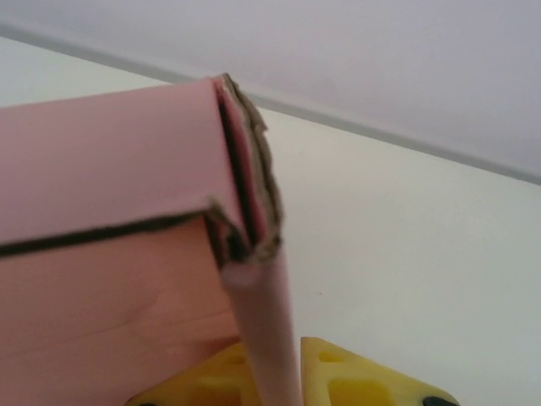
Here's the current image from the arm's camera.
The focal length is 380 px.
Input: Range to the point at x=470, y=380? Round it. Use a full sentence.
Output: From where the picture was taken, the point at x=470, y=380 is about 0.28 m away.
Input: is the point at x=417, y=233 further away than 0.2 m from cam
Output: yes
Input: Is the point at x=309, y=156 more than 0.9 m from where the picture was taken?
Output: no
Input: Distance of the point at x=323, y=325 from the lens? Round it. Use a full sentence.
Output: The camera's distance to the point at x=323, y=325 comes out to 0.28 m.
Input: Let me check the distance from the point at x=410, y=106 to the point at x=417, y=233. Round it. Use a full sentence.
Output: The direct distance between the point at x=410, y=106 and the point at x=417, y=233 works out to 0.14 m.
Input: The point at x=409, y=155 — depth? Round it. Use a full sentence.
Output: Seen from the camera, the point at x=409, y=155 lies at a depth of 0.44 m.
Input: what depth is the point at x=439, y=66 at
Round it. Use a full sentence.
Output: From the lens, the point at x=439, y=66 is about 0.37 m away.
